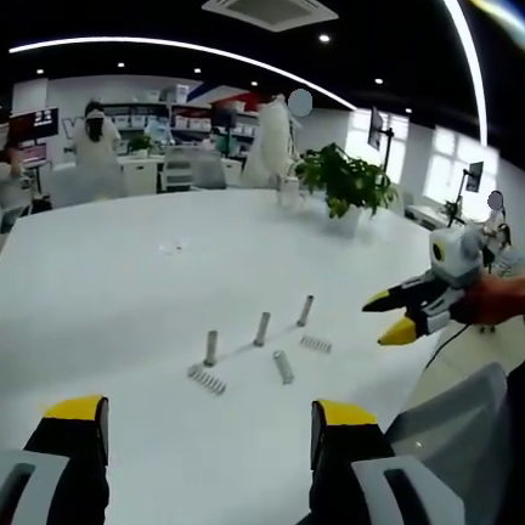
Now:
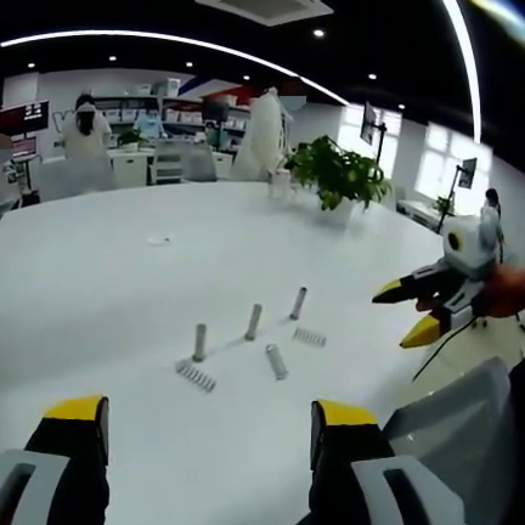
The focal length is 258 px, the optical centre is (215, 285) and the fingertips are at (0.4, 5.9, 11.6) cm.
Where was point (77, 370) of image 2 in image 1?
[89, 374]
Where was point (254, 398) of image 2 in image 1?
[261, 402]
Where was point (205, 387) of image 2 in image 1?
[215, 391]
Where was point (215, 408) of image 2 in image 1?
[224, 412]
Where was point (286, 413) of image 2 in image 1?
[290, 417]
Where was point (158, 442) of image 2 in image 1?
[169, 443]
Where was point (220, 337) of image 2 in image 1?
[230, 343]
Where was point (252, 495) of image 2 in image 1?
[257, 494]
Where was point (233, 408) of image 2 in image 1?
[242, 411]
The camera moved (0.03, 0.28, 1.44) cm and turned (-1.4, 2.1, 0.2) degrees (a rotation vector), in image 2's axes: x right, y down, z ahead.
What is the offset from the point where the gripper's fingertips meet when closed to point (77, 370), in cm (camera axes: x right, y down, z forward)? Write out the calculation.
In image 1: (89, 374)
Lens distortion: too large to triangulate
Depth by eye: about 28.4 cm
Right of the camera: about -17.7 cm
Down from the camera: about 10.9 cm
From the fingertips = (right, down, depth) - fingertips = (-17.7, 10.9, 28.4) - (0.4, 5.9, 11.6) = (-18.1, 5.0, 16.8) cm
Between the fingers? no
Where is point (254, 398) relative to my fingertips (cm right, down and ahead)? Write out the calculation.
In image 1: (261, 402)
Lens distortion: too large to triangulate
Depth by eye: about 28.4 cm
Right of the camera: about 4.7 cm
Down from the camera: about 13.4 cm
From the fingertips = (right, down, depth) - fingertips = (4.7, 13.4, 28.4) - (0.4, 5.9, 11.6) = (4.3, 7.5, 16.8) cm
Between the fingers? no
